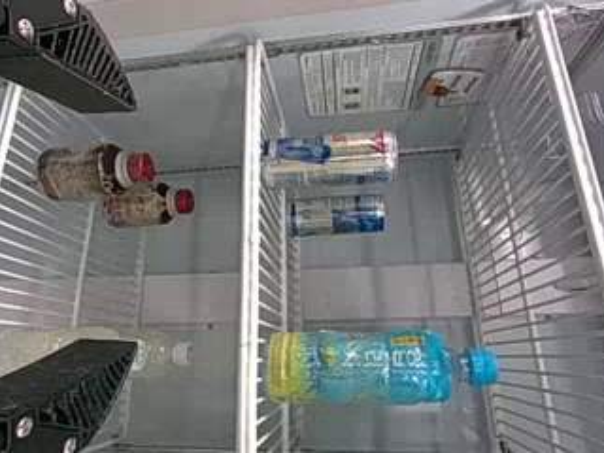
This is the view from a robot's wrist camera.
point (189, 114) depth value	58.4 centimetres
which farther point (55, 425) or point (391, 399)	point (391, 399)
point-to-point distance point (189, 114)–point (40, 108)	18.8 centimetres
